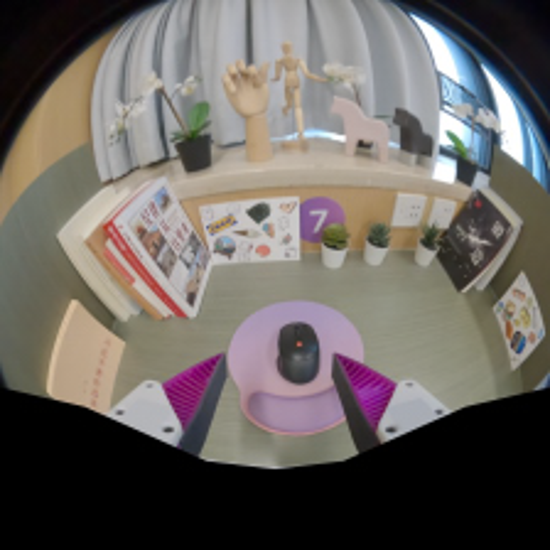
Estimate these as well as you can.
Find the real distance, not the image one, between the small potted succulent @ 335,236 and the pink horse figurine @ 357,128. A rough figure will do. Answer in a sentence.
The straight-line distance between the small potted succulent @ 335,236 and the pink horse figurine @ 357,128 is 27 centimetres.

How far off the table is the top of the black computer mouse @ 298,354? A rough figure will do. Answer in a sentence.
The top of the black computer mouse @ 298,354 is 5 centimetres above the table.

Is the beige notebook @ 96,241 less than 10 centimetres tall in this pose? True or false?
False

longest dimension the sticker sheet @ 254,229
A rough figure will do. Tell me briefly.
End to end, the sticker sheet @ 254,229 spans about 21 centimetres.

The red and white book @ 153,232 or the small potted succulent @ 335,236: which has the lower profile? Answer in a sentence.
The one that's less tall is the small potted succulent.

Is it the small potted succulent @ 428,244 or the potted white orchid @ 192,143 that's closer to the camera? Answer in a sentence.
Between the small potted succulent @ 428,244 and the potted white orchid @ 192,143, the one more in the foreground is the potted white orchid.

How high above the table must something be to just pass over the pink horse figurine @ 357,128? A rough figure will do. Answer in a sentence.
The top of the pink horse figurine @ 357,128 is 35 centimetres above the table.

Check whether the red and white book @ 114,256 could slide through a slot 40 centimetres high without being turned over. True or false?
True

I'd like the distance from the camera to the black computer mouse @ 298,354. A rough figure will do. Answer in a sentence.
In this image, the depth of the black computer mouse @ 298,354 is roughly 30 centimetres.

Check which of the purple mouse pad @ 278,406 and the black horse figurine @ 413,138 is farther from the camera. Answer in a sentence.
When the purple mouse pad @ 278,406 and the black horse figurine @ 413,138 are compared by camera distance, the farther is the black horse figurine.

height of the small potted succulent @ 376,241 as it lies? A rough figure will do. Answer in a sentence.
As it sits, the small potted succulent @ 376,241 is 10 centimetres tall.

